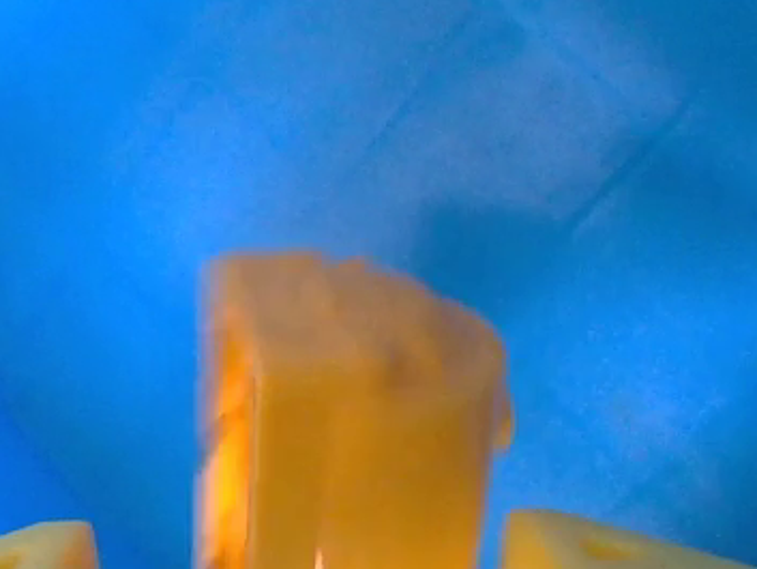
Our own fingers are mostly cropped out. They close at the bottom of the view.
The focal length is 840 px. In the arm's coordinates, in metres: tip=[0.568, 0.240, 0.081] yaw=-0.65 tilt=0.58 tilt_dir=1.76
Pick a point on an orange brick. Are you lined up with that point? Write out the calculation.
Orange brick: pixel (352, 475)
Where the gripper would land: (299, 556)
Offset right in the image ≈ 0.006 m
Offset up in the image ≈ 0.010 m
Image right, in the arm's axes = (cos(yaw), sin(yaw)) = (cos(-0.65), sin(-0.65)) = (0.796, -0.605)
Image up, in the arm's axes = (-sin(yaw), cos(yaw)) = (0.605, 0.796)
Move = offset right × image right + offset up × image up = 0.006 × (0.796, -0.605) + 0.010 × (0.605, 0.796) = (0.011, 0.004) m
Target = tip + move = (0.568, 0.240) + (0.011, 0.004) = (0.579, 0.244) m
Distance to move = √(0.011² + 0.004²) = 0.012 m
Lined up (within 0.02 m)? 0.012 < 0.02, so yes
